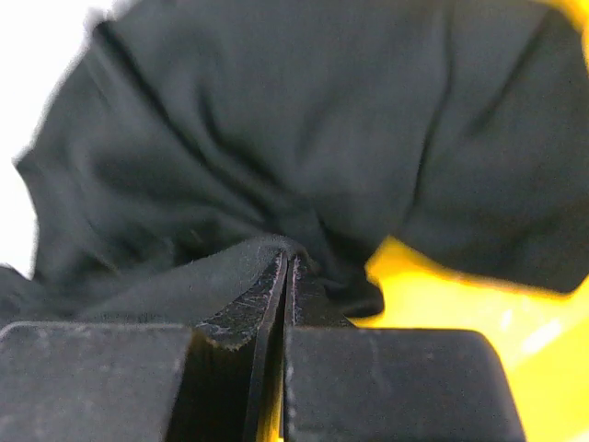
claw tip to the black fabric seen at (332, 126) distance	6.5 cm
